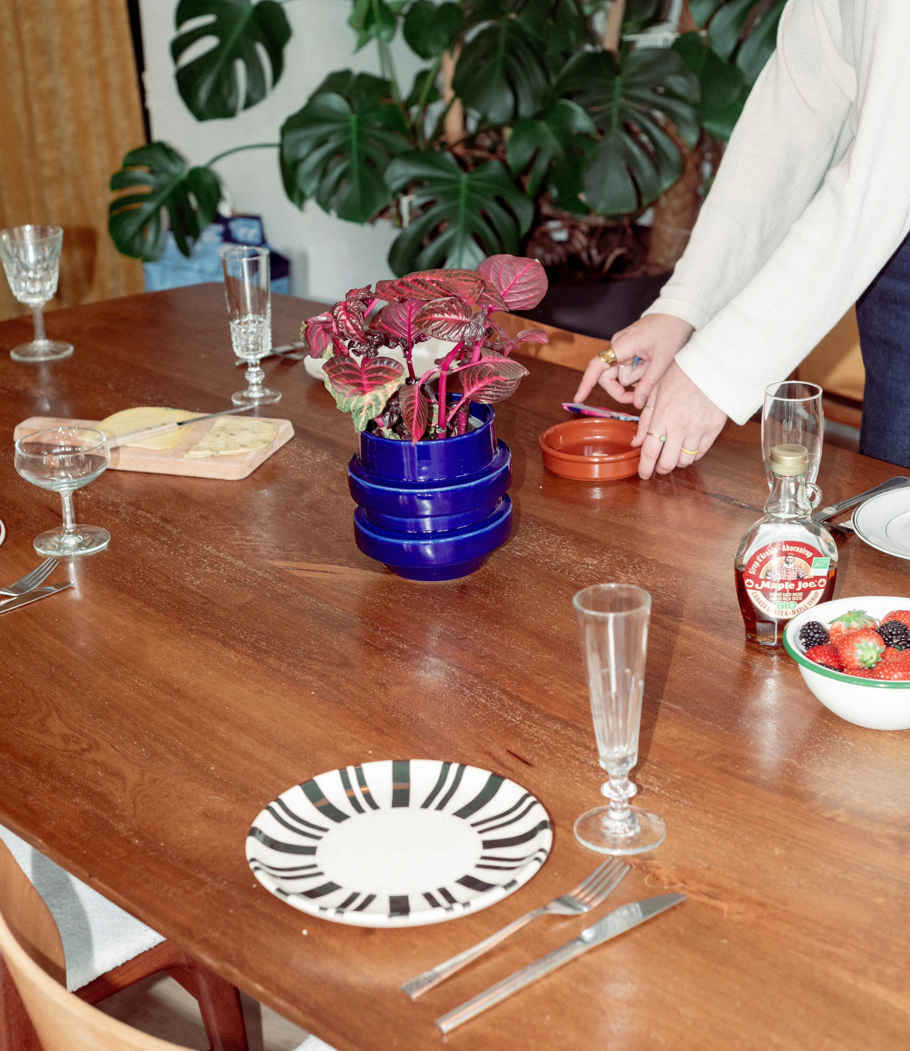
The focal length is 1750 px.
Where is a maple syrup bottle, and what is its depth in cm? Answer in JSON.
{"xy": [784, 555], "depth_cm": 144.0}
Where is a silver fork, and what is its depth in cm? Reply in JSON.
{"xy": [555, 906], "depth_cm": 117.0}
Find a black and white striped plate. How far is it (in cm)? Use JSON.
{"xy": [400, 843], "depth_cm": 123.7}
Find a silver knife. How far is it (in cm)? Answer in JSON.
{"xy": [562, 955], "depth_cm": 112.9}
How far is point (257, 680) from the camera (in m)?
1.446
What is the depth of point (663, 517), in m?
1.745
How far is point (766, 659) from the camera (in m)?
1.463
